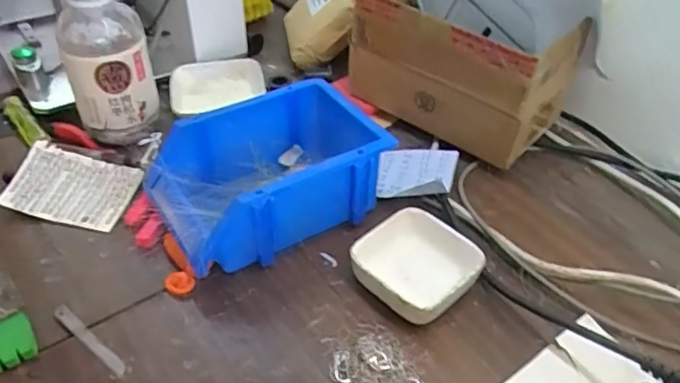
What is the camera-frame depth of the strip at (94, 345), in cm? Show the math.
Edges: (56, 307), (124, 373)
Actual size parallel to the image plane ≈ 6.7 cm
Size in pixels = √((124 − 56)² + (373 − 307)²) = 95 px
Focal length ≈ 580 px
Depth = focal length × actual size ÷ size in pixels = 580 × 6.7 ÷ 95 = 40.9 cm
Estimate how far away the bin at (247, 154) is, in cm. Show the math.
Edges: (160, 213), (395, 138)
Actual size parallel to the image plane ≈ 21.1 cm
Size in pixels = √((395 − 160)² + (213 − 138)²) = 247 px
Depth = focal length × actual size ÷ size in pixels = 580 × 21.1 ÷ 247 = 49.5 cm
